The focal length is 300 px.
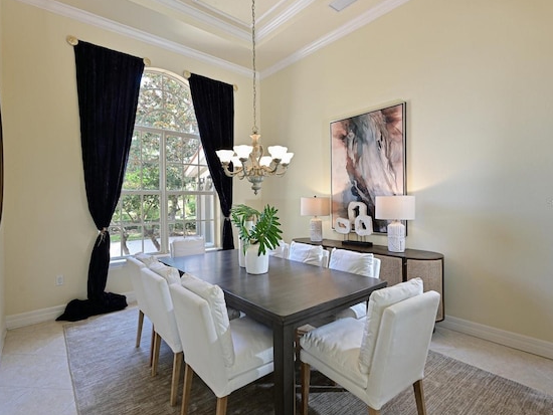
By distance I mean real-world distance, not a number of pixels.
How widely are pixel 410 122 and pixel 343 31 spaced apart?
5.55ft

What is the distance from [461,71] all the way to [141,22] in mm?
3871

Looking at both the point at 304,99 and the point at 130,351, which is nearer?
the point at 130,351

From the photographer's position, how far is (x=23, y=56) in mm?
3177

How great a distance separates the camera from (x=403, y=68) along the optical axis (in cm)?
355

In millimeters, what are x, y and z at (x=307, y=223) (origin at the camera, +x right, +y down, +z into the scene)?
(484, 255, 4819)

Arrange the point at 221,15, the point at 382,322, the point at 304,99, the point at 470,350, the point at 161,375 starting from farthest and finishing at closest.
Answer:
1. the point at 304,99
2. the point at 221,15
3. the point at 470,350
4. the point at 161,375
5. the point at 382,322

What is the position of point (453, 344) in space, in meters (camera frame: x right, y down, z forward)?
(1.68, 1.29, 2.92)

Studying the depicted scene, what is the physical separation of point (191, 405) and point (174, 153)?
3537 mm

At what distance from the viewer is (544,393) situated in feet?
7.12

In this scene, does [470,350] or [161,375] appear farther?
[470,350]

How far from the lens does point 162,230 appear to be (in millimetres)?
4424

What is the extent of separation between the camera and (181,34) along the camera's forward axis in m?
4.07

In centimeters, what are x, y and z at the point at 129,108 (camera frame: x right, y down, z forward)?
(-200, -135, 389)

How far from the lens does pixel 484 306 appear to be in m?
3.03

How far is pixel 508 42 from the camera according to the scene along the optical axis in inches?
112

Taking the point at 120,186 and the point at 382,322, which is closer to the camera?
the point at 382,322

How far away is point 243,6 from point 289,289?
12.1ft

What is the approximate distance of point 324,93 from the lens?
4454 millimetres

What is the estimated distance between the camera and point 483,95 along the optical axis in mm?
2990

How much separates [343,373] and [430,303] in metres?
0.60

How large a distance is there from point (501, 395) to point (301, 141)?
12.4 ft

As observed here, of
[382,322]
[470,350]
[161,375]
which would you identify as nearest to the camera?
[382,322]
